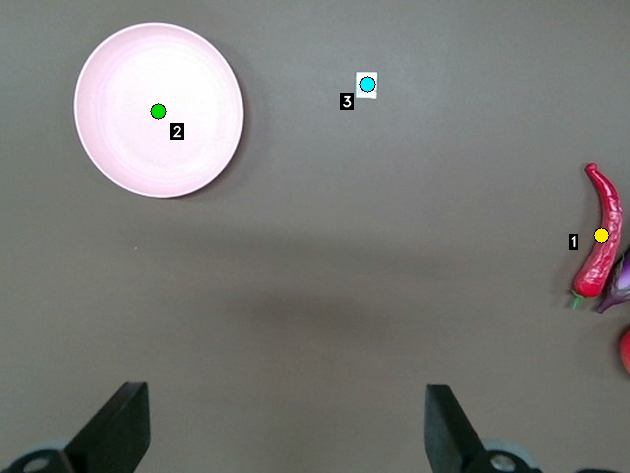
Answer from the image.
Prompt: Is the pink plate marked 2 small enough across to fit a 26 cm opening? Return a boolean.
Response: true

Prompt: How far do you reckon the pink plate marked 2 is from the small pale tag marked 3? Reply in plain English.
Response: The pink plate marked 2 and the small pale tag marked 3 are 25.3 cm apart.

